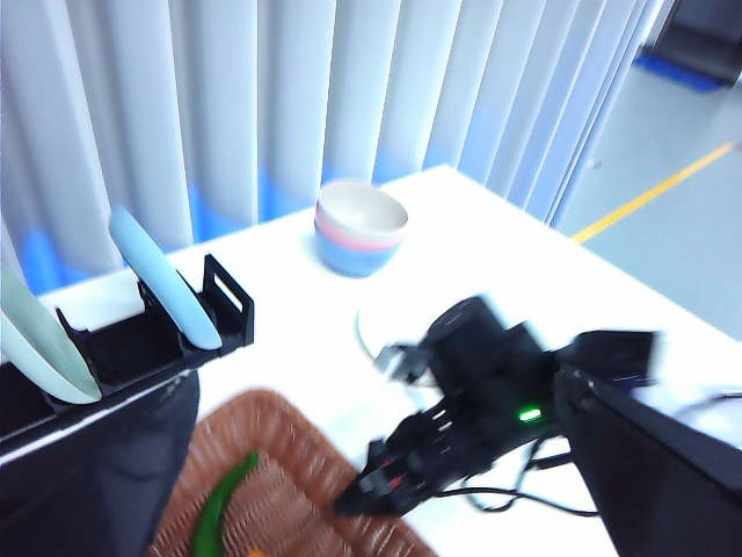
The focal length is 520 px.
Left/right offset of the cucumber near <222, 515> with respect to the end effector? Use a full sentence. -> Laterally, the cucumber near <222, 515> lies away from the gripper tips by 2.5 centimeters left.
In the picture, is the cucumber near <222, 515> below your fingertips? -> Yes.
